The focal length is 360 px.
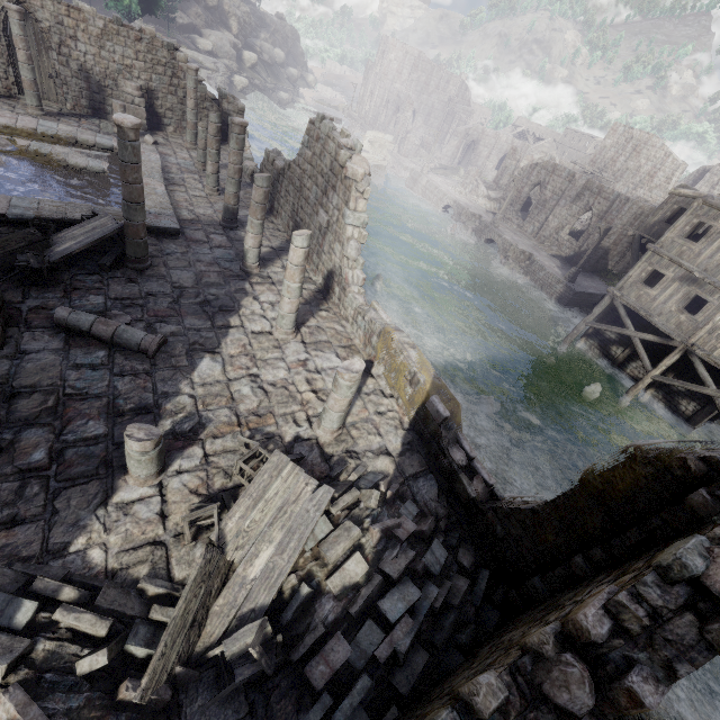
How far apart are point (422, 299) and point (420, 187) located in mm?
27343

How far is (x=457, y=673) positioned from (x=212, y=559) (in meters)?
3.96

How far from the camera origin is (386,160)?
178 ft

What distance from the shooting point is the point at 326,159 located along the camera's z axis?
1270 cm

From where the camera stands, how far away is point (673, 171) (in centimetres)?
4331

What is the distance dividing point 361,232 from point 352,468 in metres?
7.64

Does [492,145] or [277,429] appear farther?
[492,145]

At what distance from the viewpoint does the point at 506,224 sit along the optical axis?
38281mm

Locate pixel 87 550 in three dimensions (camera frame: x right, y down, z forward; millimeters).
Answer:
(-4245, 2967, 5602)

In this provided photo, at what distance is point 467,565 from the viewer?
7.15 metres

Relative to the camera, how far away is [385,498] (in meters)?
7.71

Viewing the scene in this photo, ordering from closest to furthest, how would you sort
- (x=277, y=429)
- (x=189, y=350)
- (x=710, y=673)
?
(x=277, y=429), (x=189, y=350), (x=710, y=673)

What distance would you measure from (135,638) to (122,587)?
2.85ft

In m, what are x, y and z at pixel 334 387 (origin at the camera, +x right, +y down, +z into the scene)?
(-0.55, 0.59, 7.76)

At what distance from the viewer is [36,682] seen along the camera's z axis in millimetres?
4145

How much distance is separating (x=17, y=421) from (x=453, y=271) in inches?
1093

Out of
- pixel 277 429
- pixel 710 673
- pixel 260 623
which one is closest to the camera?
pixel 260 623

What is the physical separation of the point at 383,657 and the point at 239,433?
4.94 metres

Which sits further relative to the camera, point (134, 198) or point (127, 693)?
point (134, 198)

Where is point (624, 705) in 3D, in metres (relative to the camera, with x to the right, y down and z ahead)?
(2.48, 3.24, 3.37)

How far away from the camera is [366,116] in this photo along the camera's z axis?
68.6 meters

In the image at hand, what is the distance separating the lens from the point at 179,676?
4.85 meters

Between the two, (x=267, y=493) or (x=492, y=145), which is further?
(x=492, y=145)
